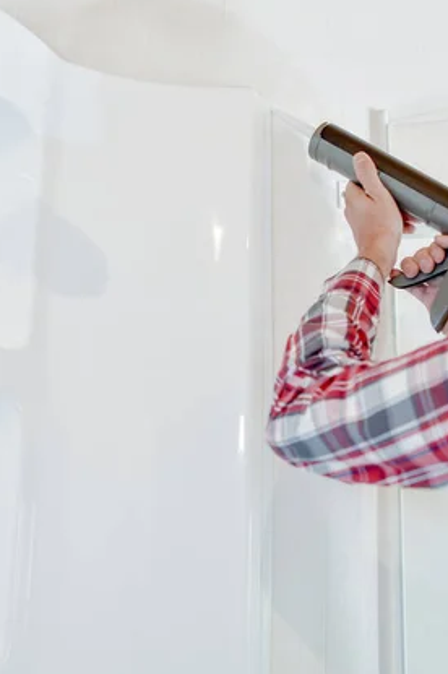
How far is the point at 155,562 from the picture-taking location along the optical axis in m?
0.86

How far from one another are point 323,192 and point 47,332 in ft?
1.25

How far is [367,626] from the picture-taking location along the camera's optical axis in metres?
0.95

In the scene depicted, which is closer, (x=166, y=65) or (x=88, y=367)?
(x=88, y=367)

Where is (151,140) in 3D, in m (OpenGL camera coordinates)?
(-0.08, 0.23, -0.97)

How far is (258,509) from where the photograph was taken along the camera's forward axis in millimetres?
876

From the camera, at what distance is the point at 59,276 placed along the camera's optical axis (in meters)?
0.93

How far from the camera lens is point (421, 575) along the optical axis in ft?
3.12

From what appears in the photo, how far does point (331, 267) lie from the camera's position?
1.02m

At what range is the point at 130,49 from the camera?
1.07m

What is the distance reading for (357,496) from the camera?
38.1 inches

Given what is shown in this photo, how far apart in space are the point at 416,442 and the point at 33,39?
2.10ft

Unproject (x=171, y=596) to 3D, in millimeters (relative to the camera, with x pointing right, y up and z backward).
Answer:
(-54, -264, -851)

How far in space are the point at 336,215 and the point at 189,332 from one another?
0.86 feet

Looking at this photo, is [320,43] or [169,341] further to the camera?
[320,43]

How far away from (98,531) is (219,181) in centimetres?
41

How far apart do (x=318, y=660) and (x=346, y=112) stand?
679 millimetres

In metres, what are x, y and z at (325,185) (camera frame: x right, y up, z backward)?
(0.13, 0.19, -1.03)

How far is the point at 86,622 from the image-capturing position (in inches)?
33.0

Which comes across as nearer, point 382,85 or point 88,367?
point 88,367

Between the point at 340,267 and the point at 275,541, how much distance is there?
34cm
